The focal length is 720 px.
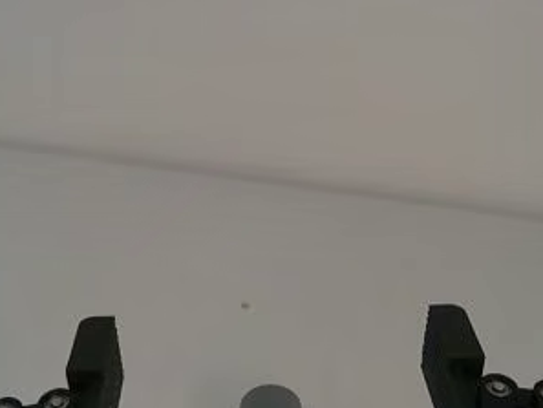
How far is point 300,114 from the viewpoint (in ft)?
1.538

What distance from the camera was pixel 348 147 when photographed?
468 mm

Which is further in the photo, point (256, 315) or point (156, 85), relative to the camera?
point (156, 85)

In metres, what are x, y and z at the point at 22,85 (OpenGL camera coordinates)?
(-0.188, 0.089, -0.539)

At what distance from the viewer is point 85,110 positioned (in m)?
0.530

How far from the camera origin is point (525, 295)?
0.352 meters

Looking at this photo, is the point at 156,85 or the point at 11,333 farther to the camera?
the point at 156,85

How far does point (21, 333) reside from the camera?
1.118 ft

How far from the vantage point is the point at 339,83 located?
450mm

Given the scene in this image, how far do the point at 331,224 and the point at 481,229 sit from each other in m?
0.085

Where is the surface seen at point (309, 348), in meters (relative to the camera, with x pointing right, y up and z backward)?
(0.017, -0.065, -0.322)

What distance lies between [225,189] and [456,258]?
16.6 centimetres

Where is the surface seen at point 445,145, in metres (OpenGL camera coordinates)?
(0.106, 0.035, -0.446)

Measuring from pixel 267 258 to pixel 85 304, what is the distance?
0.101 m

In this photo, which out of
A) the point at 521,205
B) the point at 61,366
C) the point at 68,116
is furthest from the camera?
the point at 68,116

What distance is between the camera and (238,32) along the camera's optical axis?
457 millimetres

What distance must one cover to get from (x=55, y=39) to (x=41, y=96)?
0.161 ft

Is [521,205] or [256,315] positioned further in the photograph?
[521,205]

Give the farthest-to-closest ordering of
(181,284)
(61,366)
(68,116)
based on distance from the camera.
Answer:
(68,116)
(181,284)
(61,366)

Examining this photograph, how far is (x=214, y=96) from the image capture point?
485 mm

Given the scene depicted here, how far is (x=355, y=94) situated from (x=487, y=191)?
10.1 cm

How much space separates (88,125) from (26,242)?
138mm

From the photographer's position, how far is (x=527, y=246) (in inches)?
15.56
